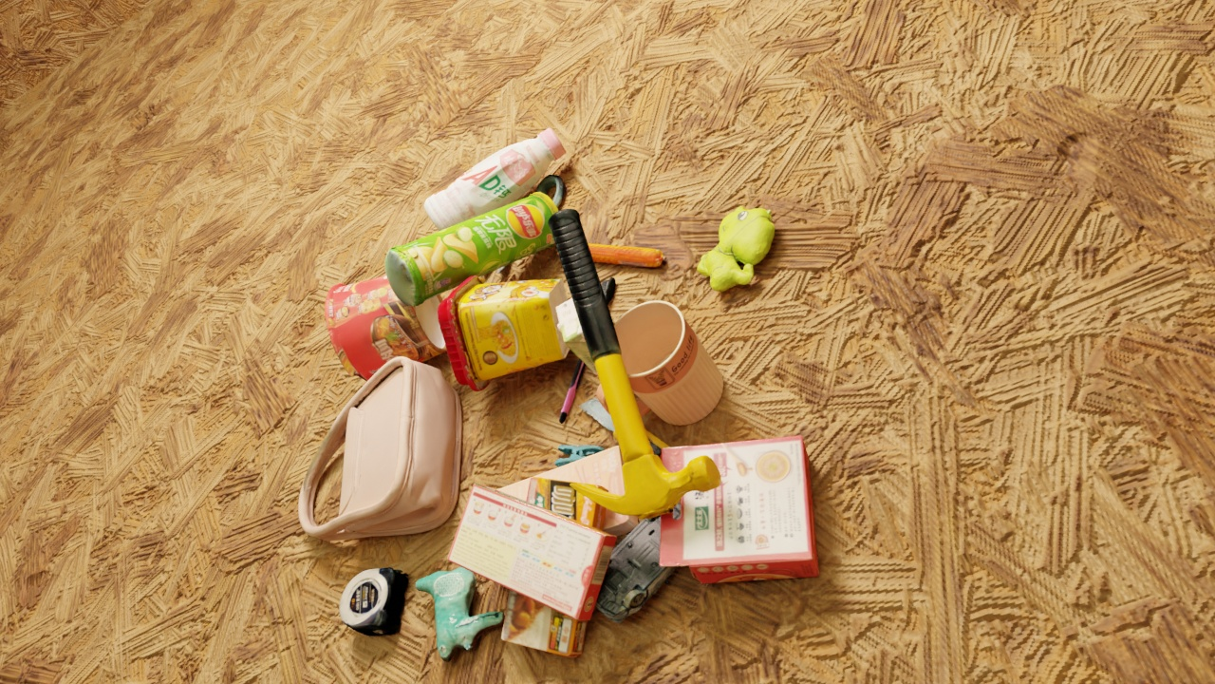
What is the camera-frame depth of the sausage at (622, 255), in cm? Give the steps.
Edge pixels: (591, 253), (664, 259)
Physical size across the view: about 8.8 cm
Size in the image = sqrt((664 - 591)^2 + (259 - 253)^2) = 73 px
Focal length: about 870 px
Depth = focal length * physical size / size in the image = 870 * 8.8 / 73 = 104.9 cm
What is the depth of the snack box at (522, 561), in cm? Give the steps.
Edge pixels: (458, 527), (602, 582)
Physical size across the view: about 14.0 cm
Size in the image = sqrt((602 - 458)^2 + (582 - 527)^2) = 154 px
Depth = focal length * physical size / size in the image = 870 * 14.0 / 154 = 79.1 cm
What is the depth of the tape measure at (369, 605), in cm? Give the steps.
Edge pixels: (340, 601), (404, 601)
Physical size across the view: about 6.8 cm
Size in the image = 404 - 340 = 64 px
Depth = focal length * physical size / size in the image = 870 * 6.8 / 64 = 92.4 cm
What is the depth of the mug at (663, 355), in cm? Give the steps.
Edge pixels: (643, 302), (692, 424)
Physical size across the view: about 12.7 cm
Size in the image = sqrt((692 - 643)^2 + (424 - 302)^2) = 131 px
Depth = focal length * physical size / size in the image = 870 * 12.7 / 131 = 84.3 cm
